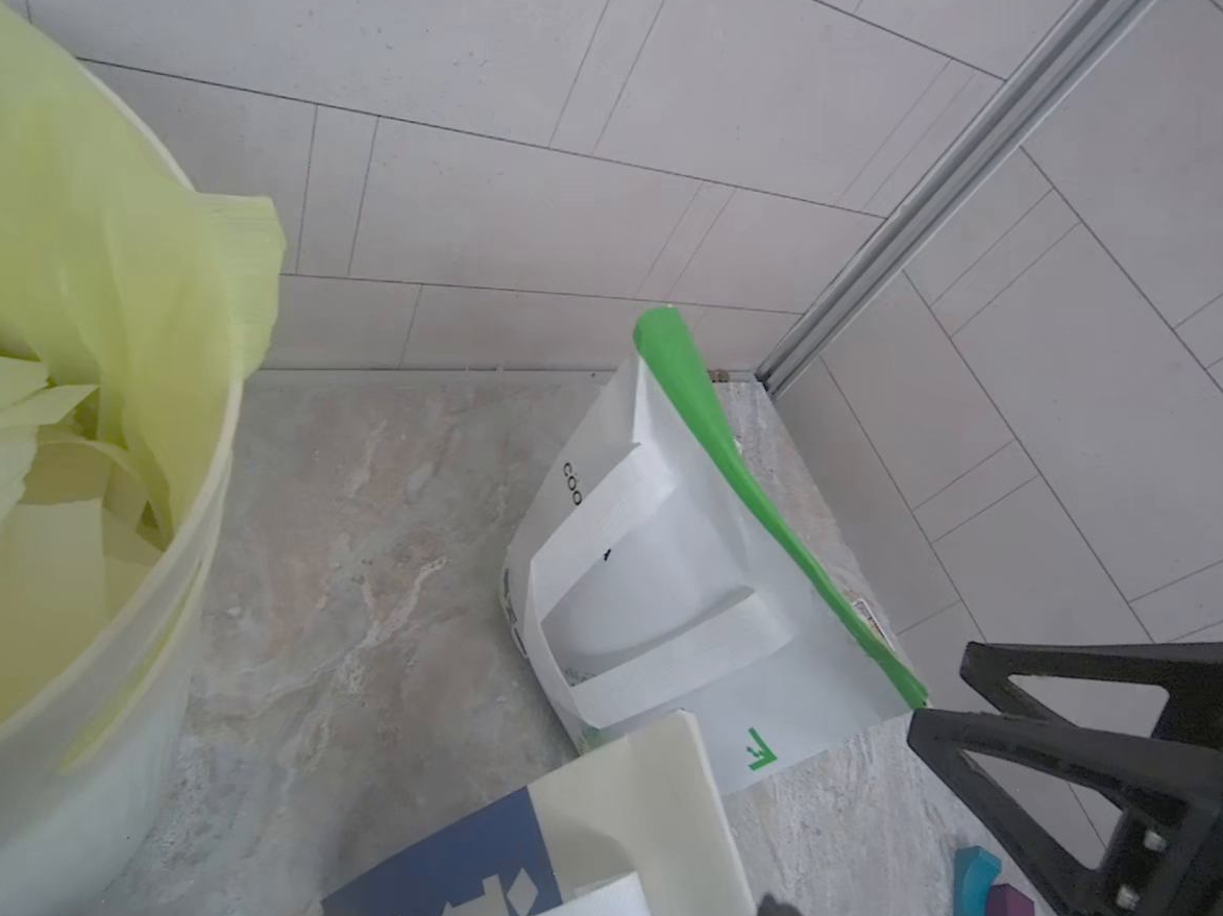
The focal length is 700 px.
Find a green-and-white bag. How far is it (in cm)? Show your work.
Location: (674, 601)
Endpoints: (569, 440), (783, 766)
Size in the image = √((783 − 569)² + (766 − 440)²) = 390 px
Actual size ≈ 18.7 cm
Distance = focal length × actual size ÷ size in the image = 700 × 18.7 ÷ 390 = 33.6 cm
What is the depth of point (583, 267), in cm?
59.0
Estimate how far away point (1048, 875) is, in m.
0.223
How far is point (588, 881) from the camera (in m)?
0.242
